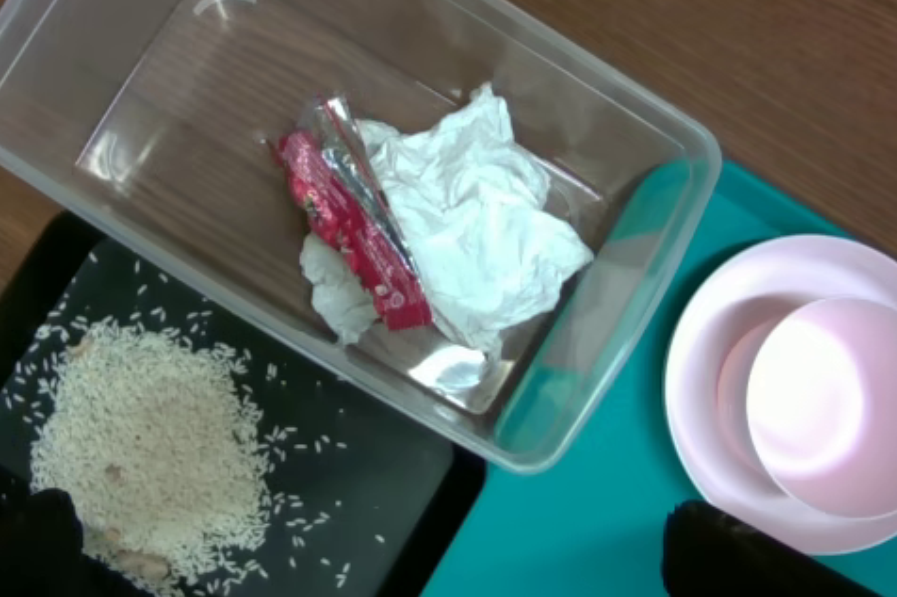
Judging by eye, the whitish round bowl at 835,402 is 15 inches from the camera.
The depth of the small crinkled red wrapper at 353,232 is 13 inches.
As the crow flies, the round pale pink plate at 703,326 to the shallow black rectangular plastic tray at 392,486 is 8 inches.
Judging from the image, the small crinkled red wrapper at 353,232 is about 5 inches long.
